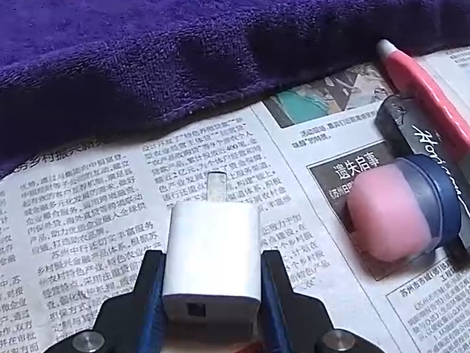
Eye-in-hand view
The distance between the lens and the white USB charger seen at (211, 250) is 10.5 cm.
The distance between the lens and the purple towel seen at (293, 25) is 16.2 cm.
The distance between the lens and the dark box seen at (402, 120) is 16.3 cm.
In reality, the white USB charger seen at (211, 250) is 2.4 cm wide.
